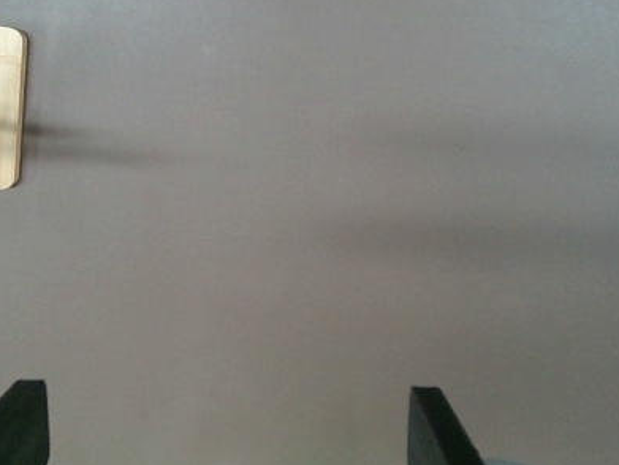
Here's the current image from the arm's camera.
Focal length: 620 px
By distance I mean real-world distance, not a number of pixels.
The point at column 111, row 89 and the point at column 16, row 22 sit about 0.110 m from each other.
The camera sees the point at column 122, row 95 at a depth of 0.586 m.
Comparing the point at column 182, row 277 with the point at column 16, row 22, the object at greater depth is the point at column 182, row 277.
The camera is separated from the point at column 553, row 310 by 0.677 m.
The distance from the camera to the point at column 596, row 432 is 0.723 m.
